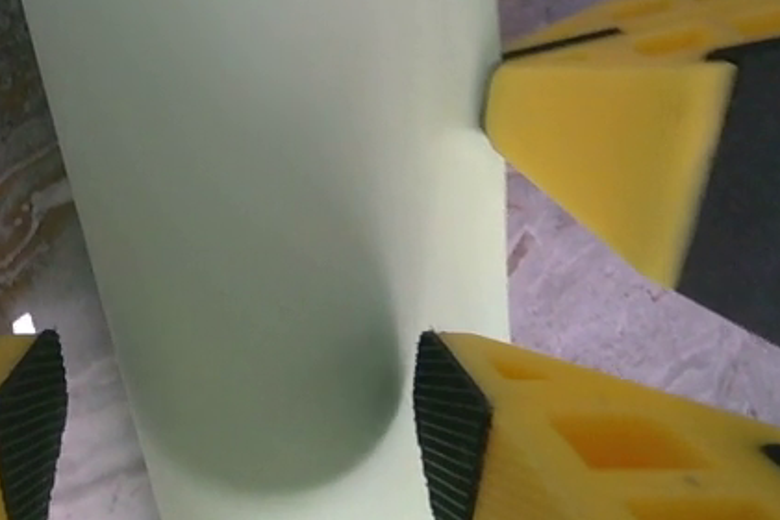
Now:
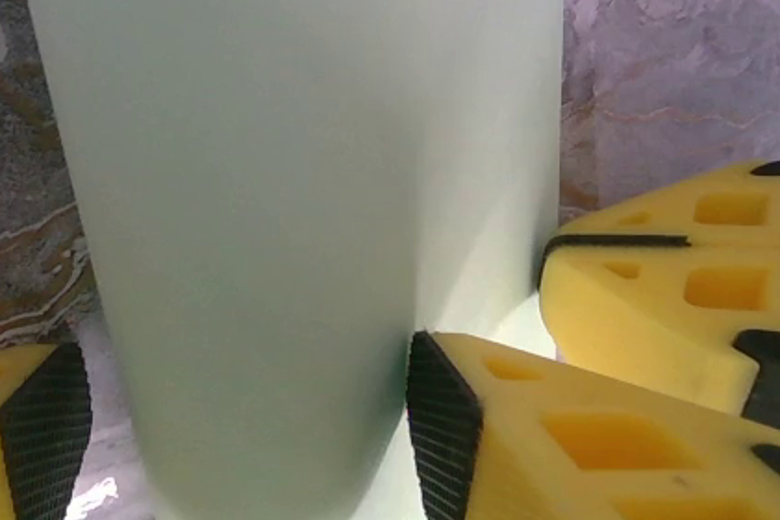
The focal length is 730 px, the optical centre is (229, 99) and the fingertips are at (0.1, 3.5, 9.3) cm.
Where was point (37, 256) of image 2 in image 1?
[0, 209]
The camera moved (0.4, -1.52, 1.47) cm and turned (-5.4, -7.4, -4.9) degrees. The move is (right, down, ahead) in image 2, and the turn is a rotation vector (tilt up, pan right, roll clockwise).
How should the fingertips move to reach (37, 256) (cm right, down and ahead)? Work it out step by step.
Same point in image 1: (0, 209)
Lens distortion: small
Corrected for the turn = (0, 209) rotated by (5.4, 7.4, 4.9) degrees = (96, 122)
Parallax in y = 122 - 256 = -134 px
Pixels from centre = 122 - 99 = 23 px
Depth = (focal length * move down - pixels from centre * move ahead) / parallax = (730 * (-1.52) - 23 * 1.47) / (-134) = (-1109.6 - 33.81) / (-134) = -1143.41 / (-134) = 8.5 cm
Right of the camera = (x - centre x) * depth / focal length = (37 - 229) * 8.5 / 730 = -2.2 cm
Down from the camera = (y - centre y) * depth / focal length = (256 - 99) * 8.5 / 730 = 1.8 cm
Offset = (right, down, depth) - fingertips = (-2.2, 1.8, 8.5) - (0.1, 3.5, 9.3) = (-2.3, -1.7, -0.8) cm
Between the fingers? no
